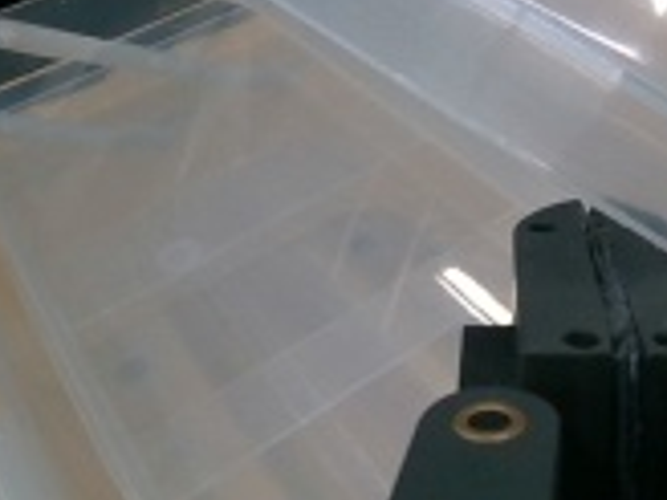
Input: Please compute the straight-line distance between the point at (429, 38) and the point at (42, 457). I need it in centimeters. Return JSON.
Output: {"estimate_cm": 21.0}
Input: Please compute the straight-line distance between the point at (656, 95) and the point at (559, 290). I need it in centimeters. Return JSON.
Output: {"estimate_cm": 2.7}
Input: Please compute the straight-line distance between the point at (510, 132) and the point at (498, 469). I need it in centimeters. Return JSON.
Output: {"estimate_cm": 4.9}
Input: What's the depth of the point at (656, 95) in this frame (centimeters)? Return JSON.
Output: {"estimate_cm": 9.5}
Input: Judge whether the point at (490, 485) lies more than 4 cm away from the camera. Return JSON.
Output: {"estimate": true}
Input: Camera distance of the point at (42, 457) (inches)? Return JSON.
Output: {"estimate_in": 11.1}
